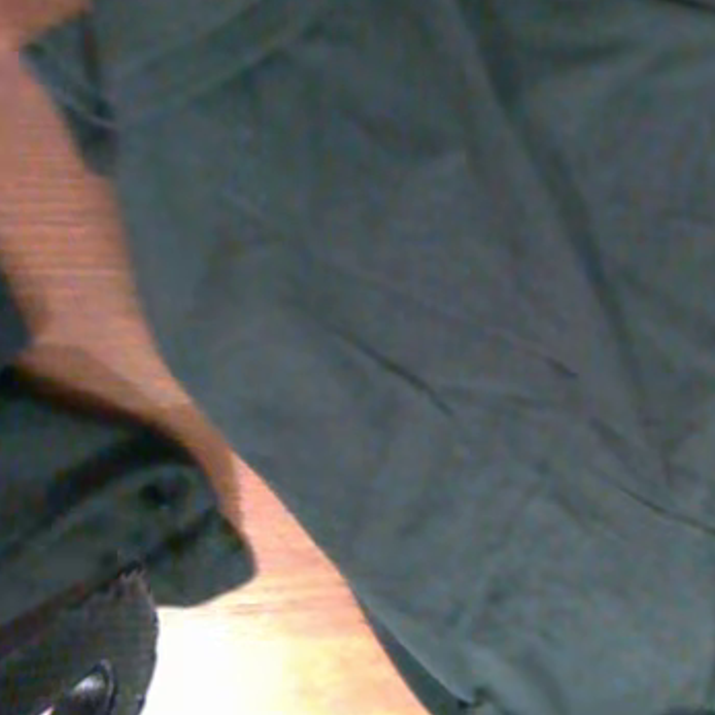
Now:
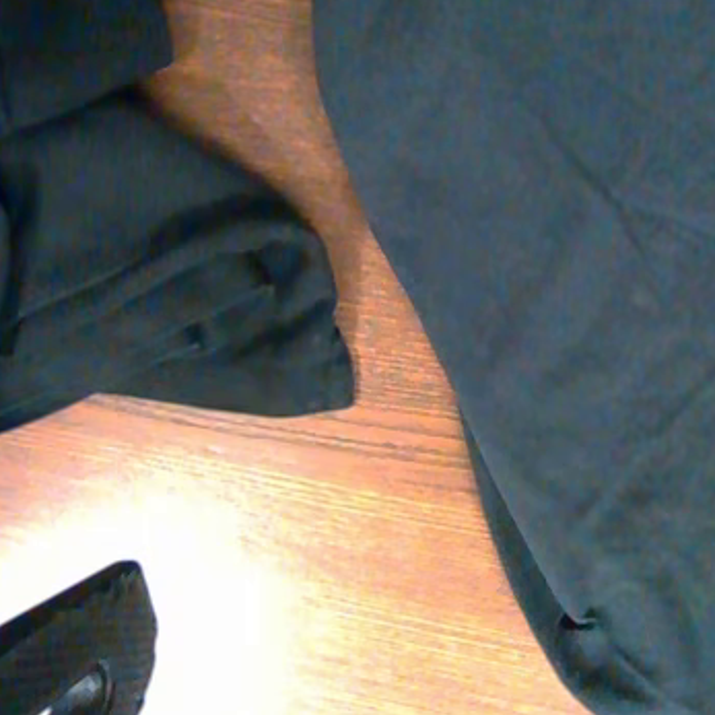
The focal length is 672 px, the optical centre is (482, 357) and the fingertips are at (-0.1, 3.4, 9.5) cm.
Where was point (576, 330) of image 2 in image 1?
[414, 489]
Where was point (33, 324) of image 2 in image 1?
out of view
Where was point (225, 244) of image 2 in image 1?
[118, 488]
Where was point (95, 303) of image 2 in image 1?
[17, 556]
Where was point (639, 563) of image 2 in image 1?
[506, 646]
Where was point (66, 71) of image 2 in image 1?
out of view
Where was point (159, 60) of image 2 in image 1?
[21, 344]
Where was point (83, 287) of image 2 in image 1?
[3, 546]
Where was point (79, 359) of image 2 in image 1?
[13, 599]
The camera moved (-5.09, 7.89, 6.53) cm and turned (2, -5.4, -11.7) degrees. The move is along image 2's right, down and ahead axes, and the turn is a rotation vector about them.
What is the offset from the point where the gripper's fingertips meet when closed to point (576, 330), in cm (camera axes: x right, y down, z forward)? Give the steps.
In image 1: (414, 489)
Lens distortion: small
Without the rotation = (414, 489) rotated by (-2, 5.4, 11.7) degrees = (449, 502)
Disparity in y = 502 - 330 = 172 px
Pixels from centre = 502 - 357 = 145 px
Depth = (focal length * move down - pixels from centre * move ahead) / disparity = (672 * 7.89 - 145 * 6.53) / 172 = (5302.08 - 946.85) / 172 = 4355.23 / 172 = 25.3 cm
Right of the camera = (x - centre x) * depth / focal length = (576 - 482) * 25.3 / 672 = 3.5 cm
Down from the camera = (y - centre y) * depth / focal length = (330 - 357) * 25.3 / 672 = -1.0 cm
From the fingertips = (right, down, depth) - fingertips = (3.5, -1.0, 25.3) - (-0.1, 3.4, 9.5) = (3.6, -4.4, 15.8) cm
Between the fingers? no
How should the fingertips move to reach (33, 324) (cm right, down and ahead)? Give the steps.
In image 1: out of view, so can't triangulate
Estimated depth: about 25.3 cm
Right of the camera: about -17.1 cm
Down from the camera: about -1.3 cm
From the fingertips = (right, down, depth) - fingertips = (-17.1, -1.3, 25.3) - (-0.1, 3.4, 9.5) = (-17.0, -4.7, 15.8) cm
Between the fingers? no
